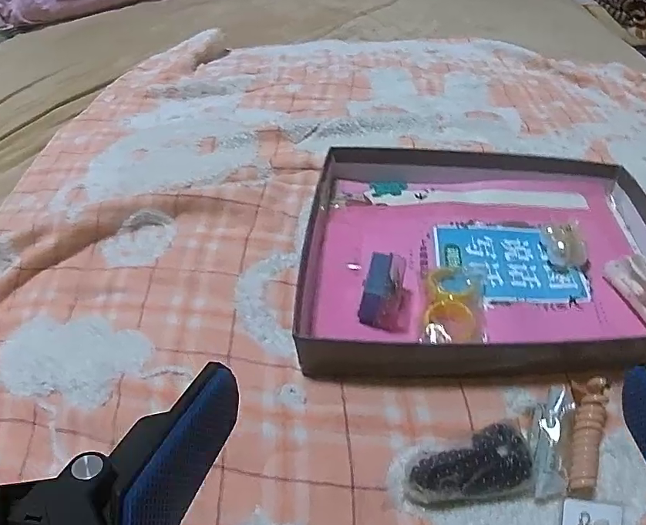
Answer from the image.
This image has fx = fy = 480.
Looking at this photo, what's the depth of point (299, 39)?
Roughly 83.6cm
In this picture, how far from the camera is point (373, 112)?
Roughly 56.8cm
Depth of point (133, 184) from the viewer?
Roughly 47.8cm
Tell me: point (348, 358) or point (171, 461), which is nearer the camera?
Point (171, 461)
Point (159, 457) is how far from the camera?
Roughly 7.9cm
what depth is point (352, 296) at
Roughly 35.1cm
